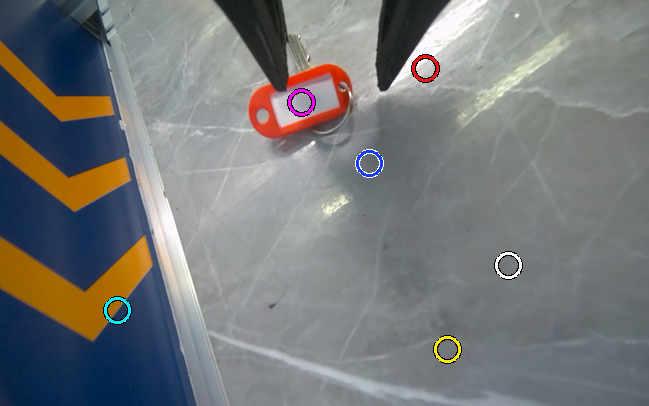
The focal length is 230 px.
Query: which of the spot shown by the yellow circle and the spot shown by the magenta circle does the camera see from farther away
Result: The spot shown by the magenta circle.
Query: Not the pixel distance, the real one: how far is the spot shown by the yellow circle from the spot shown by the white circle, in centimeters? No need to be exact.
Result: Roughly 3 cm.
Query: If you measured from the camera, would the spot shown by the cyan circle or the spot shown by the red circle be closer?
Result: The spot shown by the red circle.
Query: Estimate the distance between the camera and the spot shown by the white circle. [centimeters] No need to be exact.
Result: Roughly 8 cm.
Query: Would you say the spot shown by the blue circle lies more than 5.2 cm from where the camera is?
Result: Yep.
